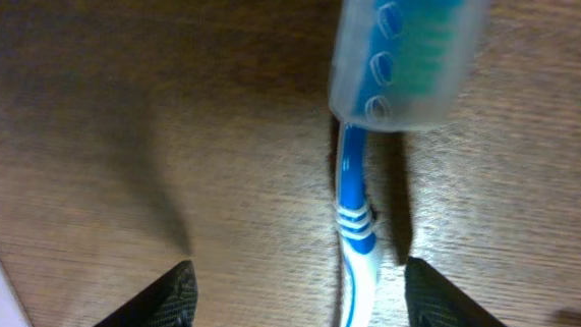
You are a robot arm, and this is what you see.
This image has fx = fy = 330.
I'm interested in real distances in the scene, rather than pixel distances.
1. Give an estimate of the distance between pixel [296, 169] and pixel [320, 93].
approx. 2.2 cm
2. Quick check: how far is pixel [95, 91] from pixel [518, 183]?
approx. 11.1 cm
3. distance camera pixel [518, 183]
approx. 8.8 cm
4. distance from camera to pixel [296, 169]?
approx. 8.8 cm
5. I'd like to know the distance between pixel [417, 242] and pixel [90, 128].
approx. 9.7 cm
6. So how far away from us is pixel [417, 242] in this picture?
approx. 9.9 cm
